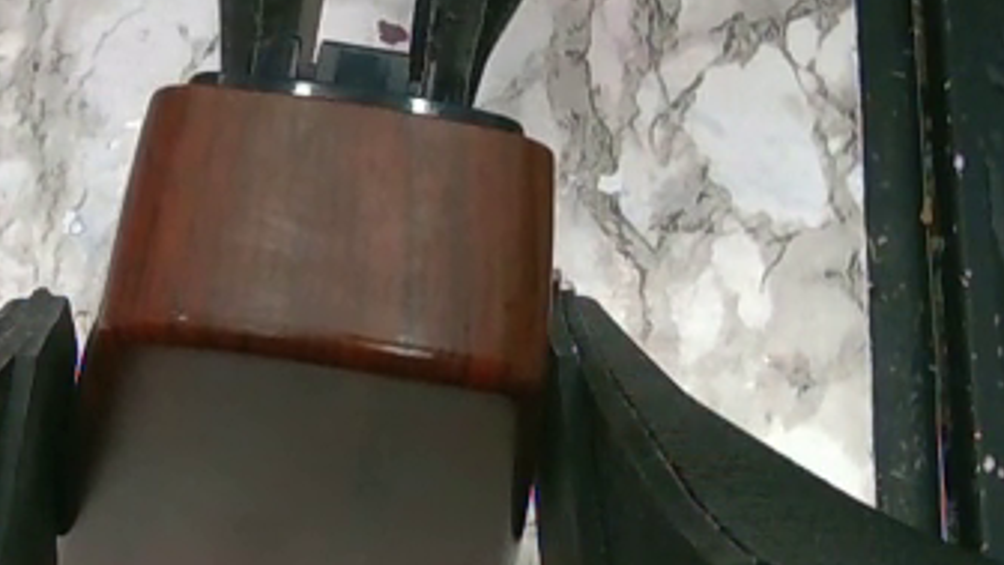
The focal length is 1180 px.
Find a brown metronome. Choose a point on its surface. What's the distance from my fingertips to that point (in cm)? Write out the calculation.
Where the fingertips would meet: pixel (306, 330), depth ≈ 14.9 cm
Brown metronome: pixel (321, 345), depth ≈ 9.5 cm
Ahead = object depth - fingertip depth = 9.5 - 14.9 = -5.4 cm
Right of the fingertips ≈ 0.4 cm
Down from the fingertips ≈ -0.6 cm
Distance = sqrt(ahead^2 + right^2 + down^2) = sqrt((-5.4)^2 + 0.4^2 + (-0.6)^2) = 5.4 cm
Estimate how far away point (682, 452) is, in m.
0.094
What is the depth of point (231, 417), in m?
0.100
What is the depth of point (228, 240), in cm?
9.8
